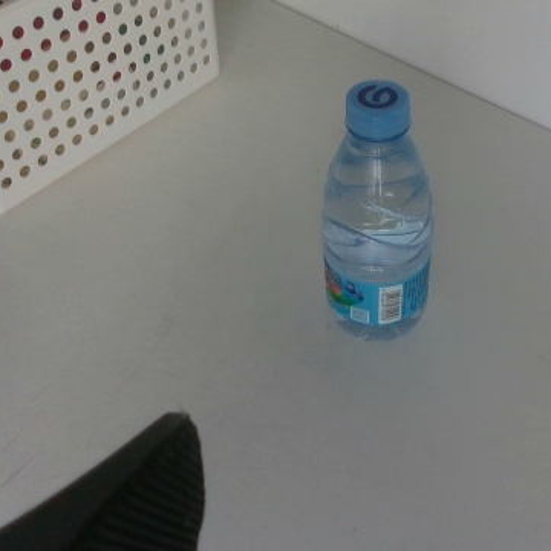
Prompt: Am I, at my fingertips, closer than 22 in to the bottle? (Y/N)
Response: Y

